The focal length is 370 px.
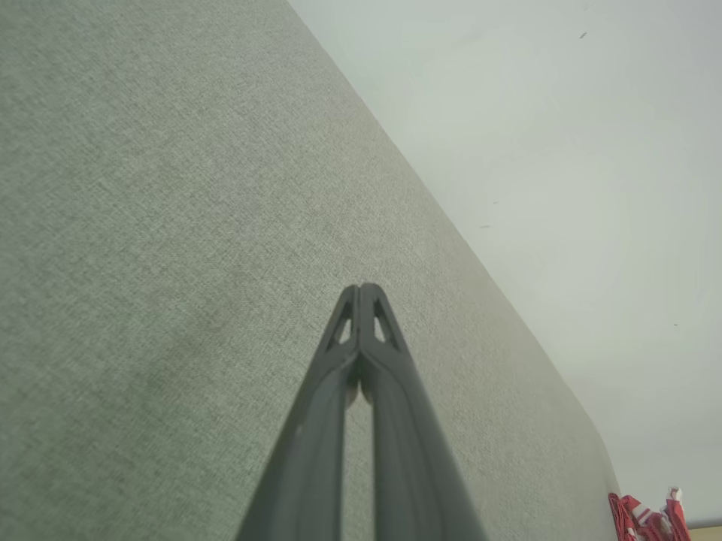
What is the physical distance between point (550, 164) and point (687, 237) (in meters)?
0.280

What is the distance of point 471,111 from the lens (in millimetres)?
559

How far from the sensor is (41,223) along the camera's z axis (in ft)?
0.402

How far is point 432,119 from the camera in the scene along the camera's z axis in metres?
0.572

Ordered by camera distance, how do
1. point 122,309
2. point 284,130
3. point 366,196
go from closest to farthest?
point 122,309 < point 284,130 < point 366,196

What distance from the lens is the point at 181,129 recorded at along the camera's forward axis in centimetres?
18.6

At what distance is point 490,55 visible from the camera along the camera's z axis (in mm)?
516

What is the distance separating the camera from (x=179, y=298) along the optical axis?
0.148m

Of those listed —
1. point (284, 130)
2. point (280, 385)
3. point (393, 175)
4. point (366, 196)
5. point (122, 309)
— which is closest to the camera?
point (122, 309)

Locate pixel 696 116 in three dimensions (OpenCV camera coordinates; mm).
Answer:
(486, -224, 515)

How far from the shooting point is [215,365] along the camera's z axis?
0.147m

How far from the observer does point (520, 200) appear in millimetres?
618

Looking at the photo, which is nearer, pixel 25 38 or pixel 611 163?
pixel 25 38

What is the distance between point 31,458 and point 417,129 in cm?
59.0

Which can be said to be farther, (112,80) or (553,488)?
(553,488)

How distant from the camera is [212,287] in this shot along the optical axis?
16.0 cm

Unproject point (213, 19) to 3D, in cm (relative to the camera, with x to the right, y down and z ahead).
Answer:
(-10.7, -18.4, 26.5)

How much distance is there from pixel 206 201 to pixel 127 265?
53 mm

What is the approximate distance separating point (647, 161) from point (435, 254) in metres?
0.440

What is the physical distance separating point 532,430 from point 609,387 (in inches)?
23.95

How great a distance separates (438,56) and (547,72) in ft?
0.514

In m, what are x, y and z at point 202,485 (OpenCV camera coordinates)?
(-0.058, 0.079, 0.127)

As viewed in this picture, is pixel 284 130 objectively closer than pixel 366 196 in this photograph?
Yes
